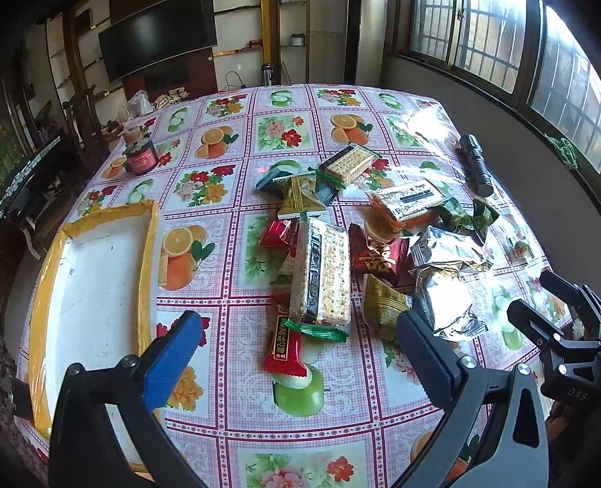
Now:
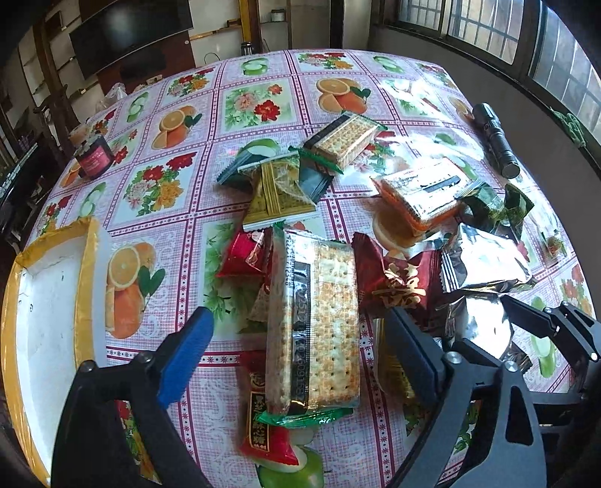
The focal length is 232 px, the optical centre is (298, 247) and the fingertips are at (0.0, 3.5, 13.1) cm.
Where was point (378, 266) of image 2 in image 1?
[364, 243]
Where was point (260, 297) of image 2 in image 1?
[287, 260]
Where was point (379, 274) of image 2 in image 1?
[364, 248]
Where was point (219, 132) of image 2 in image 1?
[253, 151]
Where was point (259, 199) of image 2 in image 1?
[289, 200]
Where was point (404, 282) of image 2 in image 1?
[380, 253]
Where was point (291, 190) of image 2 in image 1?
[310, 195]
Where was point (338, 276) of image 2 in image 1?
[338, 245]
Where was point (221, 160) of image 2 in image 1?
[257, 173]
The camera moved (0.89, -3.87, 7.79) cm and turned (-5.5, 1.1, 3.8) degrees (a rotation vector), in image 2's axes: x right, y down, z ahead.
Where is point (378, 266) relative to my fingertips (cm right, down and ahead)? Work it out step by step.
In image 1: (364, 243)
Lens distortion: small
With the camera's turn undone = (364, 243) rotated by (5.5, -1.1, -3.8) degrees = (359, 216)
Parallax in y = 216 - 266 = -50 px
Pixels from centre = 216 - 247 = -31 px
Depth = (focal length × move down - pixels from centre × move ahead) / parallax = (232 × (-3.87) - (-31) × 7.79) / (-50) = (-897.84 - (-241.49)) / (-50) = -656.35 / (-50) = 13.1 cm
Right of the camera ≈ 4.8 cm
Down from the camera ≈ 1.1 cm
Offset = (right, down, depth) - fingertips = (4.8, 1.1, 13.1) - (0.0, 3.5, 13.1) = (4.8, -2.4, 0.0) cm
If I closed now, would that point be between the fingertips? no
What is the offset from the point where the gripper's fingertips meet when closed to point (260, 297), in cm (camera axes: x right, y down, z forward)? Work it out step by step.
In image 1: (287, 260)
Lens distortion: small
With the camera's turn undone = (287, 260) rotated by (5.5, -1.1, -3.8) degrees = (283, 239)
Parallax in y = 239 - 297 = -58 px
Pixels from centre = 239 - 247 = -8 px
Depth = (focal length × move down - pixels from centre × move ahead) / parallax = (232 × (-3.87) - (-8) × 7.79) / (-58) = (-897.84 - (-62.32)) / (-58) = -835.52 / (-58) = 14.4 cm
Right of the camera = (x - centre x) × depth / focal length = (260 - 298) × 14.4 / 232 = -2.4 cm
Down from the camera = (y - centre y) × depth / focal length = (297 - 247) × 14.4 / 232 = 3.1 cm
Offset = (right, down, depth) - fingertips = (-2.4, 3.1, 14.4) - (0.0, 3.5, 13.1) = (-2.4, -0.4, 1.3) cm
If I closed now, would that point be between the fingertips? maybe
